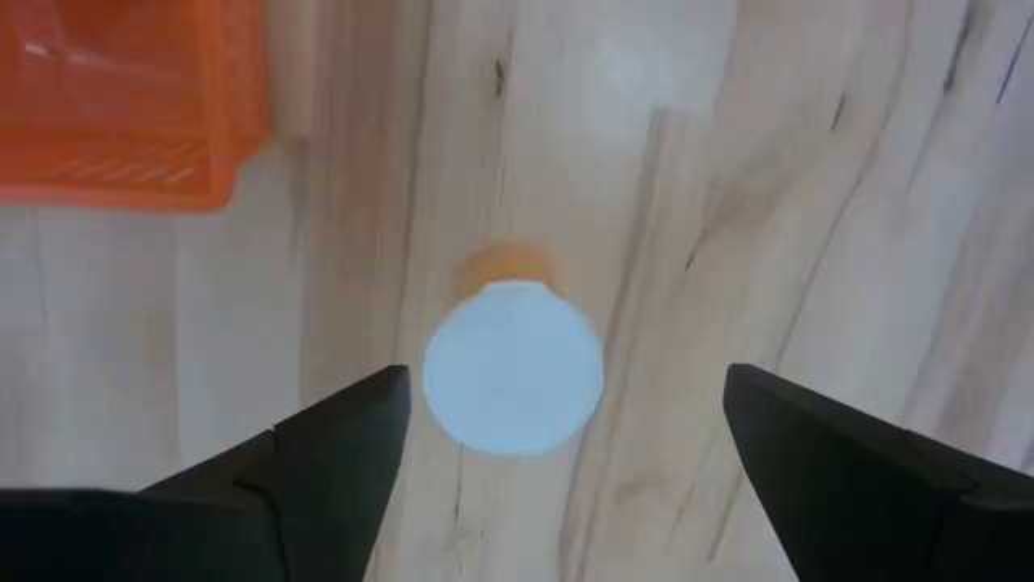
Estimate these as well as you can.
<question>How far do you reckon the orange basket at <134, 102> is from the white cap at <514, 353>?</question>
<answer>14.7 cm</answer>
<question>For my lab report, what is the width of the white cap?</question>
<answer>4.4 cm</answer>
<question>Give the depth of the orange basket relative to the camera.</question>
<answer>16.4 cm</answer>
